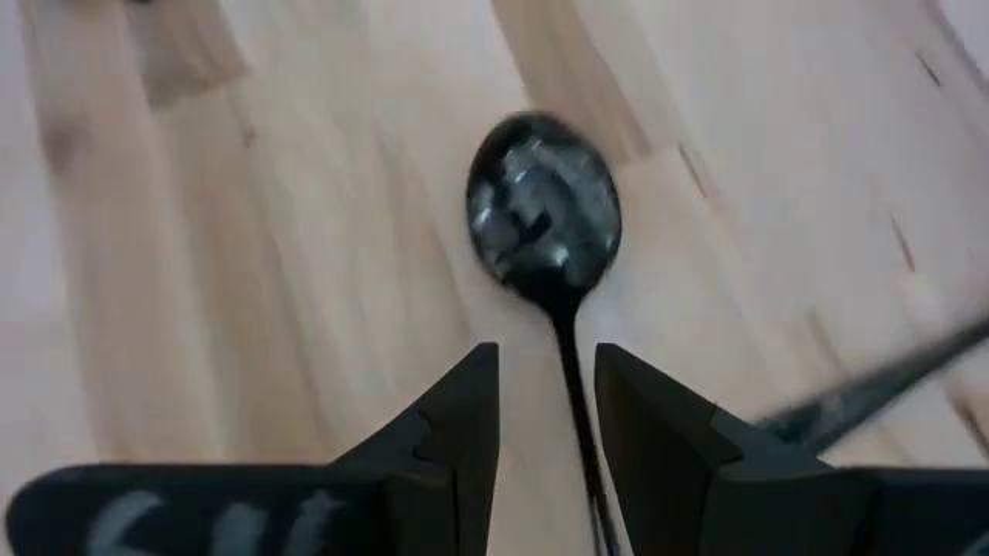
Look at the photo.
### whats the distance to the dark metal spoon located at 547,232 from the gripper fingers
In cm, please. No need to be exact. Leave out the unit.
4

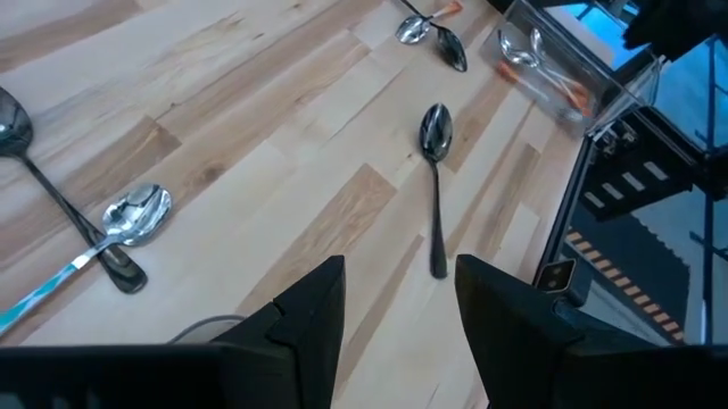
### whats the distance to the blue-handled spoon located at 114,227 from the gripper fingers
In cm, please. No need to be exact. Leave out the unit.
26

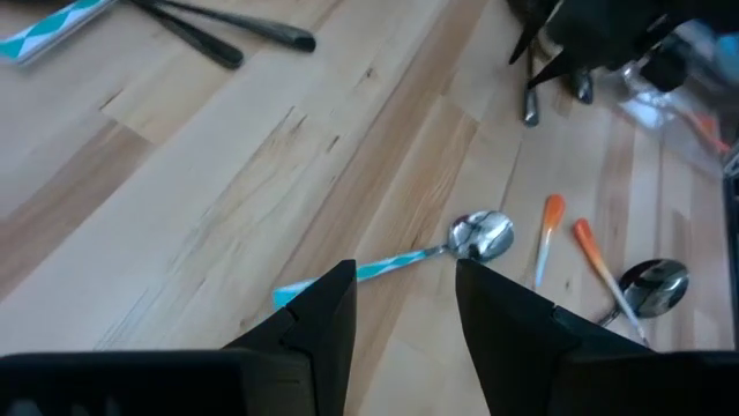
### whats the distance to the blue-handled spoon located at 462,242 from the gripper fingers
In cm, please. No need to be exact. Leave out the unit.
17

